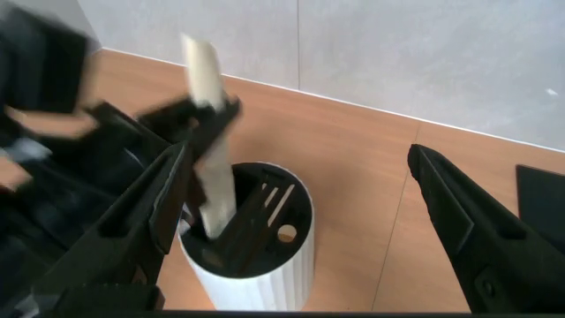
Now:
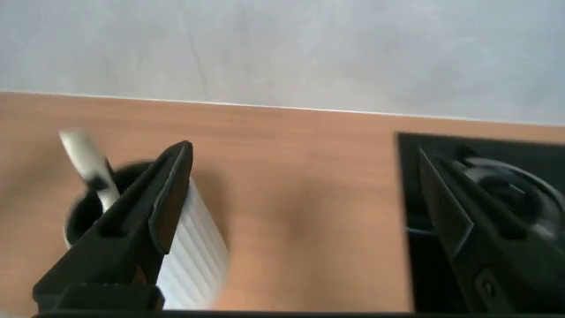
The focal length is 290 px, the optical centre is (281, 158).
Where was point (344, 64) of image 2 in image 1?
[477, 76]
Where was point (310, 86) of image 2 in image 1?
[423, 93]
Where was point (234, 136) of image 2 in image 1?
[323, 135]
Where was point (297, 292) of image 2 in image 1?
out of view
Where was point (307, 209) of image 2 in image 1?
[407, 243]
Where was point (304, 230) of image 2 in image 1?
[402, 268]
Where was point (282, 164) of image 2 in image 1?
[378, 180]
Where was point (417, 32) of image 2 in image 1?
out of view
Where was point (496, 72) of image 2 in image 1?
out of view
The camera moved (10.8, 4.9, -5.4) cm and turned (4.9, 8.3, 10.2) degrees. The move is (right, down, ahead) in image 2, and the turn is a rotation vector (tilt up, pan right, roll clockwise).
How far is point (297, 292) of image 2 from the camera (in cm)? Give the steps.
Match in image 1: out of view, so can't triangulate
Depth by eye: about 41.3 cm
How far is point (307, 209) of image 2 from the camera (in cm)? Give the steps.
Match in image 1: (407, 243)
Lens distortion: small
Without the rotation = (407, 243) rotated by (-4.9, -8.3, -10.2) degrees = (377, 246)
Disparity in x = 377 - 307 = 70 px
Pixels from centre = 377 - 281 = 96 px
Depth = (focal length * move right - pixels from centre * move ahead) / disparity = (290 * 10.8 - 96 * (-5.4)) / 70 = (3132 - (-518.4)) / 70 = 3650.4 / 70 = 52.1 cm
